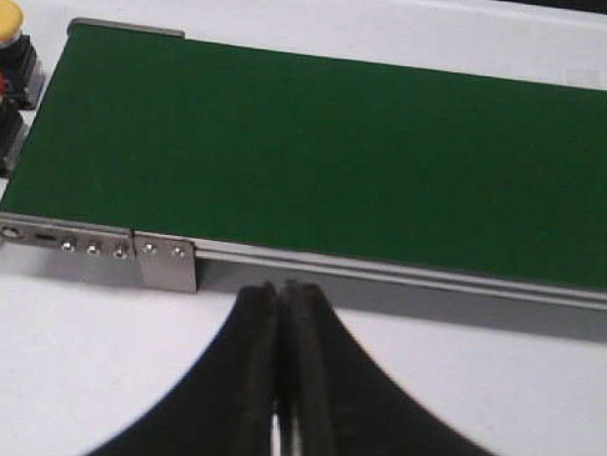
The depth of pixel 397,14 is 53.8 cm.
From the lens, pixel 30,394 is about 35.4 cm away.
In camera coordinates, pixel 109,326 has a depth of 37.8 cm.
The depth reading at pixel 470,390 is 38.3 cm.
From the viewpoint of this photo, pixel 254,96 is 38.8 cm away.
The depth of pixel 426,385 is 38.2 cm.
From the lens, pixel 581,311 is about 41.7 cm away.
